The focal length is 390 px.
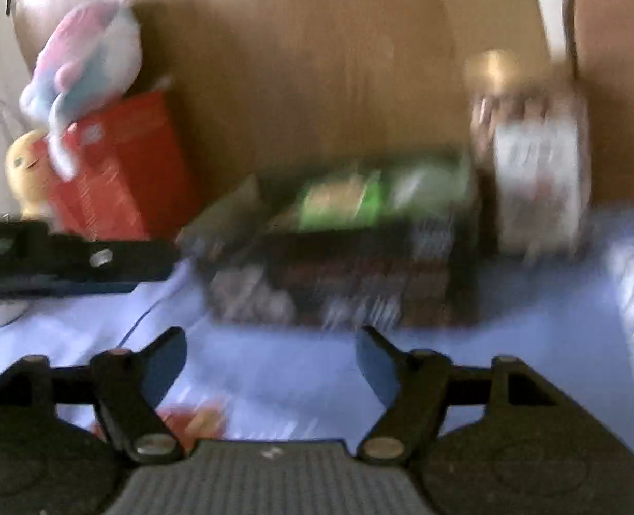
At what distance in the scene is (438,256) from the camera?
0.210 meters

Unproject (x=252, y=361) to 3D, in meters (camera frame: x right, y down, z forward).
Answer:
(-0.042, 0.070, 0.250)

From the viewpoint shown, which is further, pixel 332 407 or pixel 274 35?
pixel 274 35

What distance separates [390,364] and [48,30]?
0.680 m

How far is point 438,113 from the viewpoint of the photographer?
33.9 cm

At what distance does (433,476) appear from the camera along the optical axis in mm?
51

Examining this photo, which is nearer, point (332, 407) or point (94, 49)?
point (332, 407)

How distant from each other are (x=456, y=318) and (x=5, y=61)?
865 millimetres

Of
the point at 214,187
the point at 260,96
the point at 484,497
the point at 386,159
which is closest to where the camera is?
the point at 484,497

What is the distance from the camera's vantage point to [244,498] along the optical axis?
0.046 meters

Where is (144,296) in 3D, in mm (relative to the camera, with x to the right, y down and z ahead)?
(-170, 40, 355)

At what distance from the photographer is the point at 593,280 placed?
0.716ft

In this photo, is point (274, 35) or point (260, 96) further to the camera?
point (260, 96)

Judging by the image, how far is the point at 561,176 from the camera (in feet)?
0.758

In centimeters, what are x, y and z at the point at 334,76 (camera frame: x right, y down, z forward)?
(2.1, -17.8, 35.3)

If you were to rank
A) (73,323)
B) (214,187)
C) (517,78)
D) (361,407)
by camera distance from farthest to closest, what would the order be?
(214,187) → (73,323) → (517,78) → (361,407)

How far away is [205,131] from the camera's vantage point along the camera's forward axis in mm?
445

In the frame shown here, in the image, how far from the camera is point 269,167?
0.442m

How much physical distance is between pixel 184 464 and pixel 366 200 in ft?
0.676

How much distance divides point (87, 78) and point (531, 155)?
0.413m

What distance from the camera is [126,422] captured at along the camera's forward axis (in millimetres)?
60

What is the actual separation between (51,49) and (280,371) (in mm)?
400

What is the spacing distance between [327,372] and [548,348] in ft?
0.440
